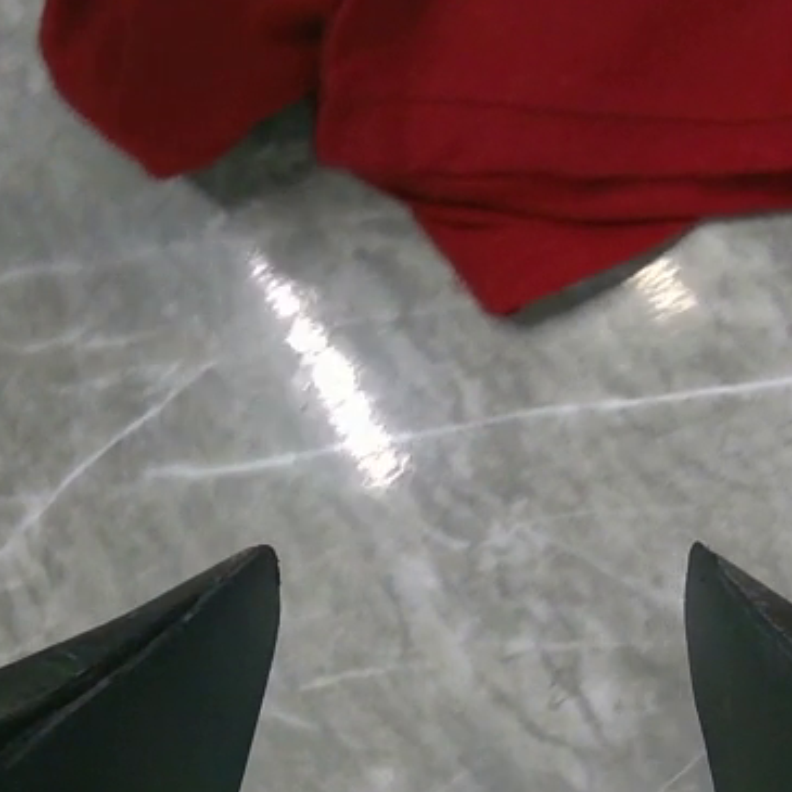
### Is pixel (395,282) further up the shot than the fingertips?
Yes.

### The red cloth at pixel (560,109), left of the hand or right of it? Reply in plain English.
Right, judging by the image.

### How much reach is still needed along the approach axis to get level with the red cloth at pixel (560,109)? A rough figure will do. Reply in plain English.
0.16 m in the pointing direction.

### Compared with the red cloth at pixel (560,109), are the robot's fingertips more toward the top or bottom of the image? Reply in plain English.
The robot's fingertips are nearer the bottom of the image than the red cloth at pixel (560,109).

